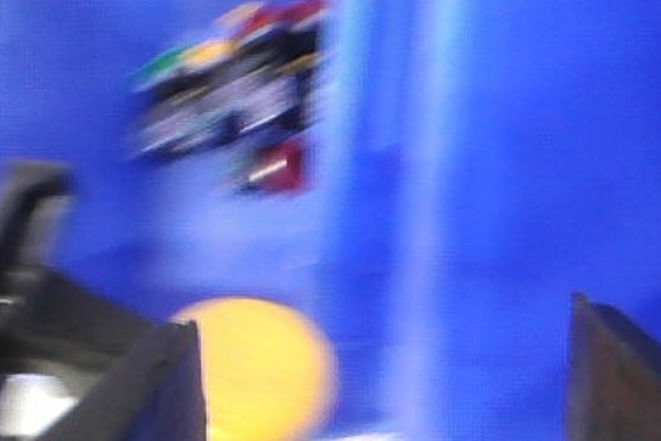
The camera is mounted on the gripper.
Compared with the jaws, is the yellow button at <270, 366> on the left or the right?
Left
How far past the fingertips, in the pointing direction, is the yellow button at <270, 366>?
6.3 cm
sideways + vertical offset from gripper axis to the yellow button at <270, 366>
Left 2.4 cm, down 4.2 cm
